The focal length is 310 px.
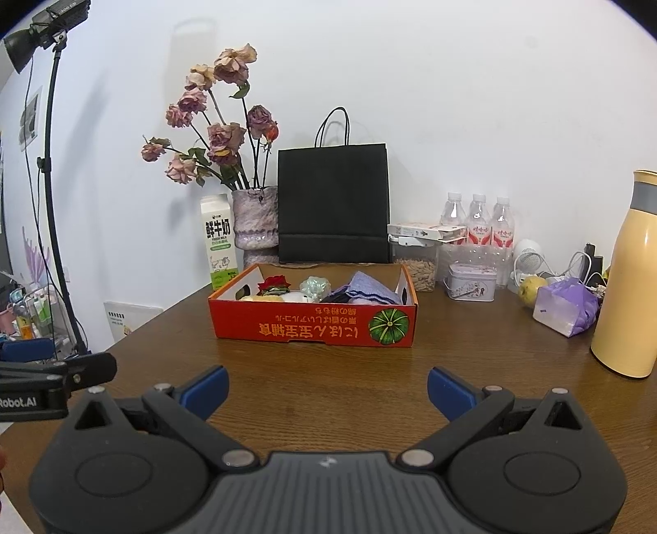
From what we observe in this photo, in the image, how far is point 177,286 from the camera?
0.965m

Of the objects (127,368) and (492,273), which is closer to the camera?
(127,368)

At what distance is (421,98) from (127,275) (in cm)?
117.2

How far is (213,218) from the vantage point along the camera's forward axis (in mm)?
664

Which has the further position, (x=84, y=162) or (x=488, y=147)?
(x=84, y=162)

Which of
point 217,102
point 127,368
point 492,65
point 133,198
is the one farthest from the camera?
point 133,198

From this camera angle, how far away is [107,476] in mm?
39

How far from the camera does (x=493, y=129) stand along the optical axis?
22.54 inches

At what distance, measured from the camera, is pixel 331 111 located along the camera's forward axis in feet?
2.156

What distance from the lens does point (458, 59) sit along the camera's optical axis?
524 mm

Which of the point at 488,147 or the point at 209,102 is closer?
the point at 488,147

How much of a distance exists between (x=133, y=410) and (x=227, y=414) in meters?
0.271

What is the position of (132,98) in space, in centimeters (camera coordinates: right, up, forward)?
(-70.9, 71.3, 75.3)

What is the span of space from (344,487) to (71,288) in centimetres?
177.8

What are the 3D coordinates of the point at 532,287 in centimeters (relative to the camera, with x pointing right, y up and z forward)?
(41.0, 1.8, 51.9)

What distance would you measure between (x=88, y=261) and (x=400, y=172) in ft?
4.391

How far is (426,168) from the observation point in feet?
2.151

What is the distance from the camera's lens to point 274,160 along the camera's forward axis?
73.7 cm

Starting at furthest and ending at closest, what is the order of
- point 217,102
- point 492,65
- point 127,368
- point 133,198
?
point 133,198 → point 217,102 → point 492,65 → point 127,368

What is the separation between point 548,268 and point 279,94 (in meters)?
0.814

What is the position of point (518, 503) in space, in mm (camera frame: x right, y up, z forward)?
(33, -36, 36)

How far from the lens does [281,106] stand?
2.224 feet

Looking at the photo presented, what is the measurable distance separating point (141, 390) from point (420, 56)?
2.887 feet
